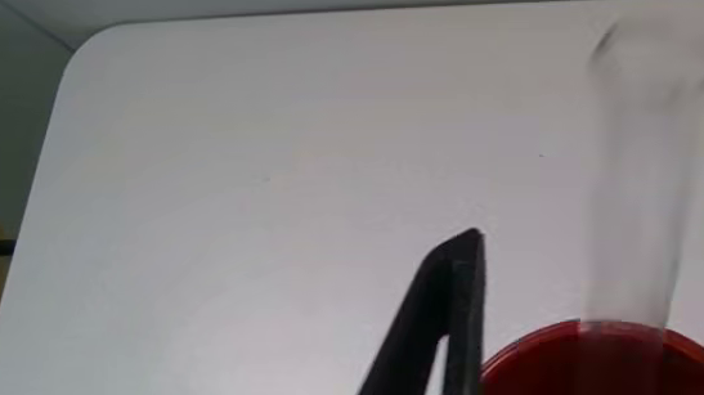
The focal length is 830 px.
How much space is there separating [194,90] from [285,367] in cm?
13.9

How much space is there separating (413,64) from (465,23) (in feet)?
0.089

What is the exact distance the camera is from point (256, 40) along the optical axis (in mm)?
393

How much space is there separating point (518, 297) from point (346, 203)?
0.083 m

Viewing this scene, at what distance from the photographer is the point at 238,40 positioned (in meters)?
0.398

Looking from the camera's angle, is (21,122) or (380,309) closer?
(380,309)

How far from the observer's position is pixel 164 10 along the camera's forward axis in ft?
1.342

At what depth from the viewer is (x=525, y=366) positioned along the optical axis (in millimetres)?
200

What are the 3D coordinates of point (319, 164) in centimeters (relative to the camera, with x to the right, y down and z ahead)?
(-1.1, -1.3, 35.4)

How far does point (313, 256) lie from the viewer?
0.339 metres

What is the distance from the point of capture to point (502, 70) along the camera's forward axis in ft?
1.096

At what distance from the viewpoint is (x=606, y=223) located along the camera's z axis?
0.955ft

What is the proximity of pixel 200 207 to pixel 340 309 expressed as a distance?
0.083 metres

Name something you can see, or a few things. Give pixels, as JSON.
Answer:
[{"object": "empty clear tube", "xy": [646, 202]}]

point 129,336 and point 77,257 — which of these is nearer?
point 129,336

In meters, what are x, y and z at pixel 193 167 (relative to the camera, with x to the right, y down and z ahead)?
(-0.065, -0.011, 0.381)

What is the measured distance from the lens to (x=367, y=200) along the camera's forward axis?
0.338 m

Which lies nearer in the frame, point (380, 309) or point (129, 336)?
point (380, 309)
